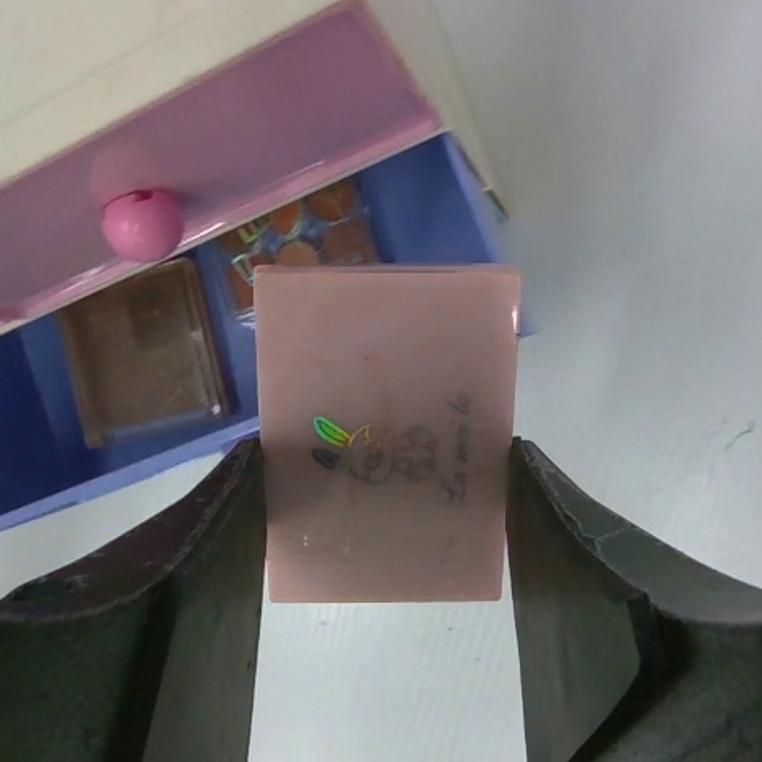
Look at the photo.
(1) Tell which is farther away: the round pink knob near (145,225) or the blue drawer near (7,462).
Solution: the blue drawer
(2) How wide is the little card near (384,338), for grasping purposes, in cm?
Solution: 5.1 cm wide.
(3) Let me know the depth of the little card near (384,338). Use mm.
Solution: Close to 139 mm.
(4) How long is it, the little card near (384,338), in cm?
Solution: Somewhere around 7.4 cm.
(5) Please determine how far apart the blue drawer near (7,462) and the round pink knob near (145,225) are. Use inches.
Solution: It's about 6.9 in.
